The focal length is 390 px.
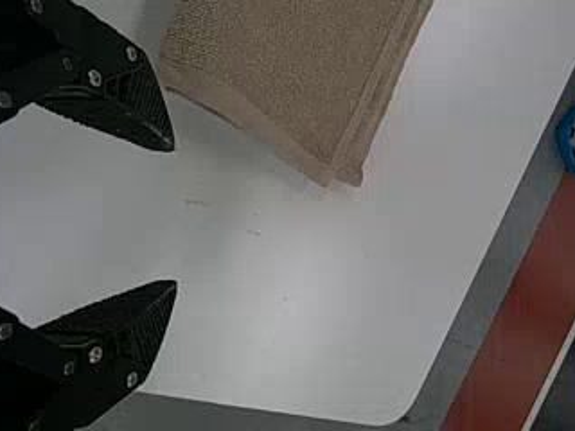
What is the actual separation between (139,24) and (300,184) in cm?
14.7

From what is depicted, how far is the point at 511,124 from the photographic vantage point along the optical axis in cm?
39.2

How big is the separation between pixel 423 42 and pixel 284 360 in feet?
0.965

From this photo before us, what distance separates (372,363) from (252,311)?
0.495 feet

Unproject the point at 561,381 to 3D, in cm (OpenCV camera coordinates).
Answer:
(177.0, 107.6, 237.7)

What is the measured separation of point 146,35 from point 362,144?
16.5cm

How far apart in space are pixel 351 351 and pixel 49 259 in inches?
10.11

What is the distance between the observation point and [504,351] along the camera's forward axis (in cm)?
197.1

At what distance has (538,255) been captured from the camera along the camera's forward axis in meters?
1.914

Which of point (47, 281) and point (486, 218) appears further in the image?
point (486, 218)

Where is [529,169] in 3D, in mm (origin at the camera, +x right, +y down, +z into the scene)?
(1118, -212, 1716)

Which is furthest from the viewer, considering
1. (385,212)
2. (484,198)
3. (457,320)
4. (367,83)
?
(457,320)

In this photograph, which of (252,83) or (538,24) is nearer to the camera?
(252,83)

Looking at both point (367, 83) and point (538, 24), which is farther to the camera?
point (538, 24)

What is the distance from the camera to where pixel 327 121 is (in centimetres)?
28.3

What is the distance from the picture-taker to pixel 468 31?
33.9cm

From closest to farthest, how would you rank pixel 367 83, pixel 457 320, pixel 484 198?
pixel 367 83 < pixel 484 198 < pixel 457 320

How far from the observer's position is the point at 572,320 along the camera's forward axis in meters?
2.251

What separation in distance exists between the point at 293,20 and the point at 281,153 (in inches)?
3.41

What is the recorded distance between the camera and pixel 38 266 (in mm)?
238

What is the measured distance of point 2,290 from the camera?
0.765ft

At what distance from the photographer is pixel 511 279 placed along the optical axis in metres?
1.849

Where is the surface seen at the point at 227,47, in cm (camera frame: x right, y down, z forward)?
(-3.6, -10.2, 23.8)
